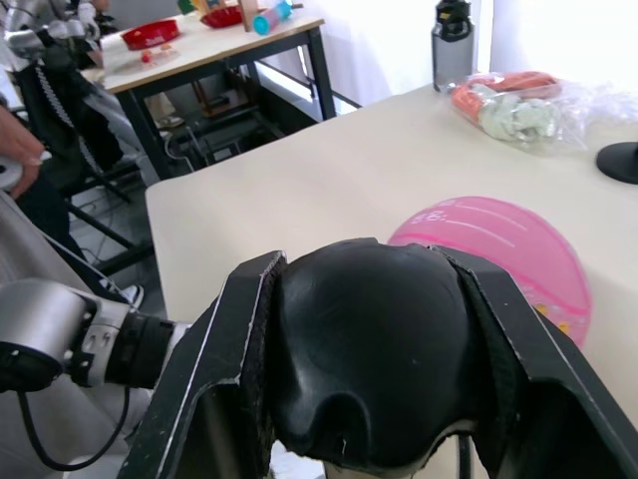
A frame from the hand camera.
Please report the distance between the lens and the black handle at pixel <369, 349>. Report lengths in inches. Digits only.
2.4
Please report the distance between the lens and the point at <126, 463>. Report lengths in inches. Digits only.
2.0
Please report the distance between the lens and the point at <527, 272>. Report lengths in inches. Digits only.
10.7
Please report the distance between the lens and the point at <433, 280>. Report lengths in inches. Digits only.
2.7
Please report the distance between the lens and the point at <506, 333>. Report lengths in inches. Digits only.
2.4
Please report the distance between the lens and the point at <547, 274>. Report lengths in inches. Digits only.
10.7
